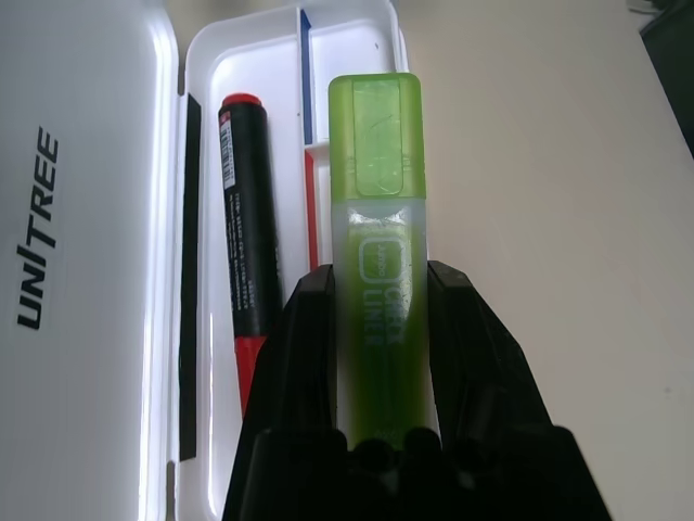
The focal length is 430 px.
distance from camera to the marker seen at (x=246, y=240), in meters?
0.149

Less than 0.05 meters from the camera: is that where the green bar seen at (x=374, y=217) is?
No

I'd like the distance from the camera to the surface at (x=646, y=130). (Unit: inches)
5.7

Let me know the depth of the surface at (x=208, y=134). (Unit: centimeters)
17.2

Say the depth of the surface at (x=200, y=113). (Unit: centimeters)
17.5

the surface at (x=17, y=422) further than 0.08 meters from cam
Yes

